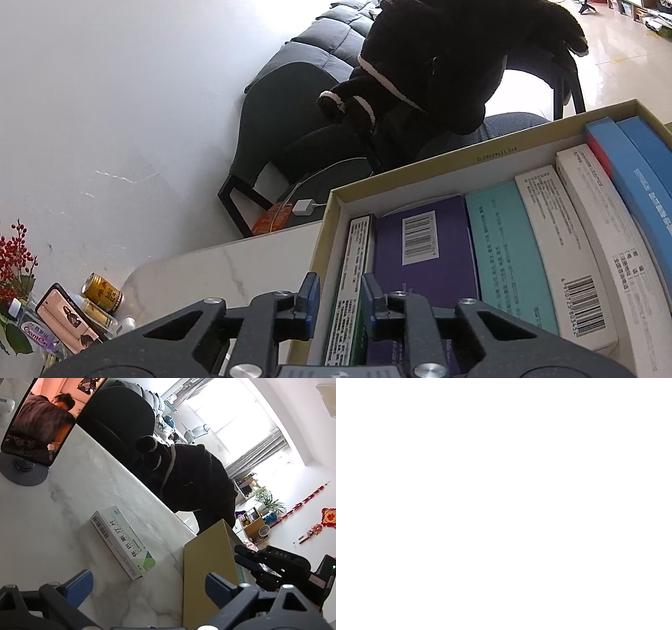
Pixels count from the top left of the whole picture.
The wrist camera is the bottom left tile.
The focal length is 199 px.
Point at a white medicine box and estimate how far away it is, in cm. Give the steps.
Location: (123, 545)
Edge pixels: (101, 511), (145, 572)
Size in the image = √((145 - 101)² + (572 - 511)²) = 75 px
True size ≈ 11.3 cm
Distance from the camera = focal length · true size / size in the image = 199 · 11.3 / 75 = 30.0 cm
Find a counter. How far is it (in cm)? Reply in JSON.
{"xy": [15, 535], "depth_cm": 18.7}
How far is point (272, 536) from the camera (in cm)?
291.4
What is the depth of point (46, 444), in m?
0.20
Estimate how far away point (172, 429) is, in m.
2.96
